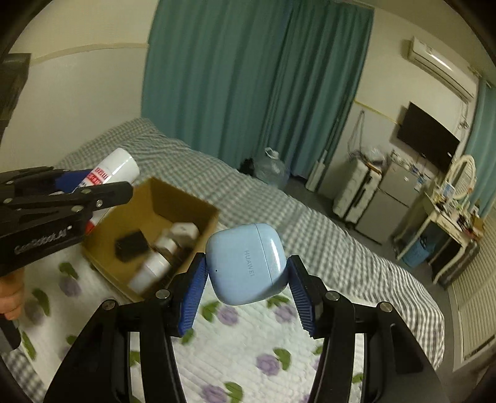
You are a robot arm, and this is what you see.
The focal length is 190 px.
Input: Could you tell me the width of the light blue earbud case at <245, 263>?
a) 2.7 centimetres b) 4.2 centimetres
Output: b
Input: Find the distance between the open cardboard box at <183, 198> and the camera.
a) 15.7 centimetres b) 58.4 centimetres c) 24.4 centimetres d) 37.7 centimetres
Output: d
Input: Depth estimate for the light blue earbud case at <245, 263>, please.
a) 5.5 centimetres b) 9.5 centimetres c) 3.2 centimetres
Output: b
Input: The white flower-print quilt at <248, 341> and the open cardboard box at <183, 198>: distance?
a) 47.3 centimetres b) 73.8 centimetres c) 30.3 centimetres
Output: c
